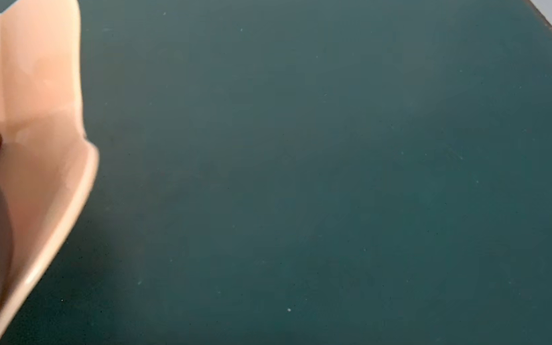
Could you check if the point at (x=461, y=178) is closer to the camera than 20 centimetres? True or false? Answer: false
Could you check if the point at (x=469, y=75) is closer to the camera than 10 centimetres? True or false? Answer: false
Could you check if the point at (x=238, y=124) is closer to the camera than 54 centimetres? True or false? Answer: true
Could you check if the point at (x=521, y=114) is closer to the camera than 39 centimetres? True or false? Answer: true
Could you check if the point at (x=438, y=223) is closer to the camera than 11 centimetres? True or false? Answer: false
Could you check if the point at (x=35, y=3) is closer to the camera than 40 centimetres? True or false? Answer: true
